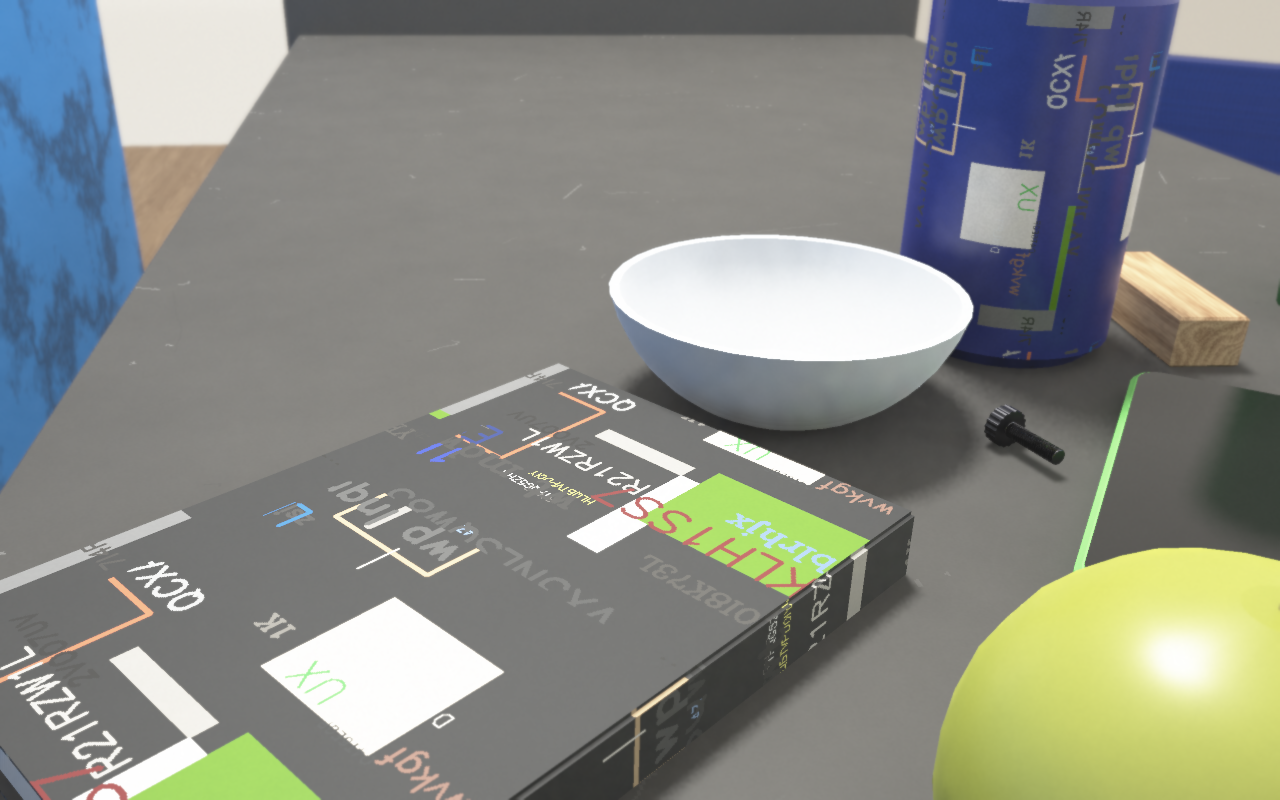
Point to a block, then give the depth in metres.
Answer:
[1176,315], 0.392 metres

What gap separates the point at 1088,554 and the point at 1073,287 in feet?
0.434

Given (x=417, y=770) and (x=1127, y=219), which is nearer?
(x=417, y=770)

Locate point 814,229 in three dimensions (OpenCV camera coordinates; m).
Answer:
(0.083, -0.081, 0.537)

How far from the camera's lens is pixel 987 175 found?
0.365 meters

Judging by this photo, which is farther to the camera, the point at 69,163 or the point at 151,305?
the point at 69,163

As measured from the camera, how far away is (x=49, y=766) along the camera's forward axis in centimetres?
18.9

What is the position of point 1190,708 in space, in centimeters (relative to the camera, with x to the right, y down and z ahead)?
(6.5, 3.7, 13.4)

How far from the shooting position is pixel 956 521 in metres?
0.300

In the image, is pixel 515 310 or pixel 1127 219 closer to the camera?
pixel 1127 219

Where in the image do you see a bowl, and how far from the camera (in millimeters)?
[790,319], 398 millimeters

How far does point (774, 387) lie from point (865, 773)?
12.0 centimetres

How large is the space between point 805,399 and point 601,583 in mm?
99

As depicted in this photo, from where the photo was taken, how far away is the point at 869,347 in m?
0.381

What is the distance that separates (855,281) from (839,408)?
8.7 cm

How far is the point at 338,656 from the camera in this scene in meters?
0.217

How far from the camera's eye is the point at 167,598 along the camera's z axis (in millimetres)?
232

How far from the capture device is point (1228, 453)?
0.321 m

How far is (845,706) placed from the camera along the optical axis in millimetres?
233
